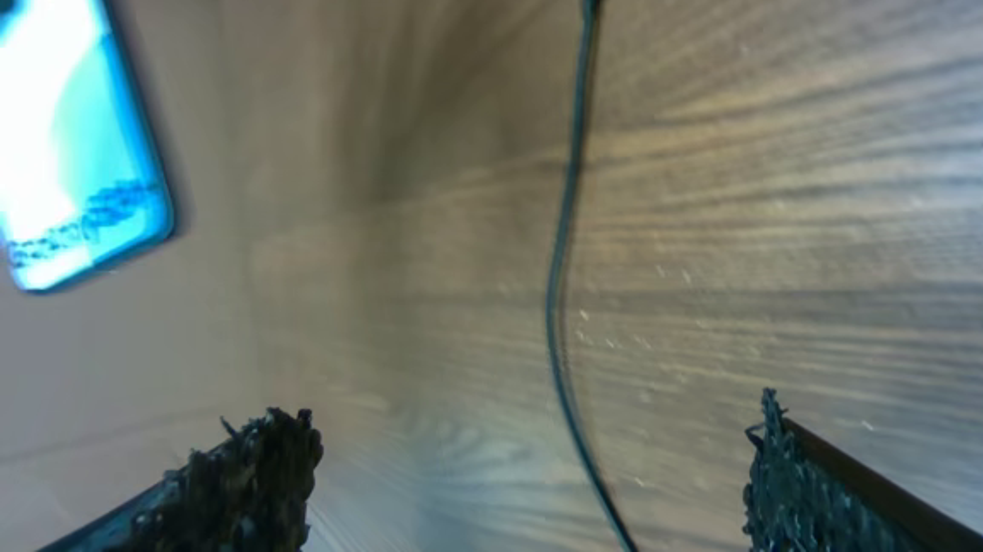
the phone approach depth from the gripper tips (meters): 0.071
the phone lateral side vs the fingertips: left
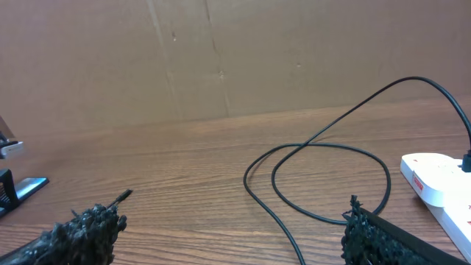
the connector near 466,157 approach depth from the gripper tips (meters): 0.146
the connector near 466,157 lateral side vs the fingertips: right
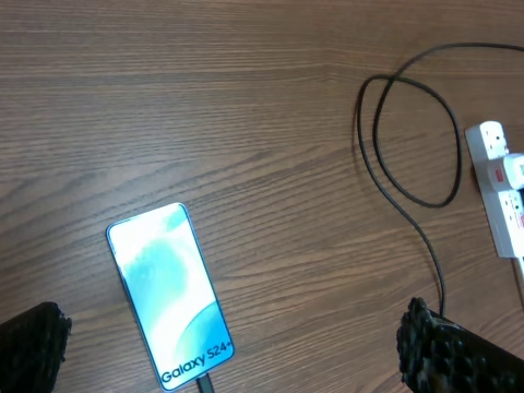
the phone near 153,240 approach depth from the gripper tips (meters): 0.202
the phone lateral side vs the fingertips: left
